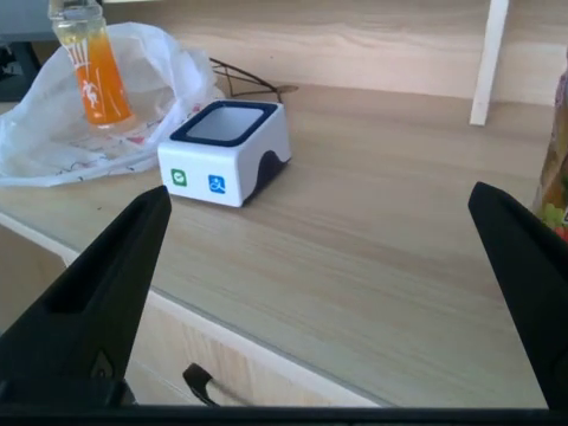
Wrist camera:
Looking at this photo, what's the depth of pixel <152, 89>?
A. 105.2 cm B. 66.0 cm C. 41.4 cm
B
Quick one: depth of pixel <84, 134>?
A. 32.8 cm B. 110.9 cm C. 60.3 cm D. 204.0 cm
C
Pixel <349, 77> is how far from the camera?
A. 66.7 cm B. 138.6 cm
A
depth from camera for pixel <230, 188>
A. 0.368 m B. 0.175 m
A
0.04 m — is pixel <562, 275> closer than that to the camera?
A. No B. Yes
A
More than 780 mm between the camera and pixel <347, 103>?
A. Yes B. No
B
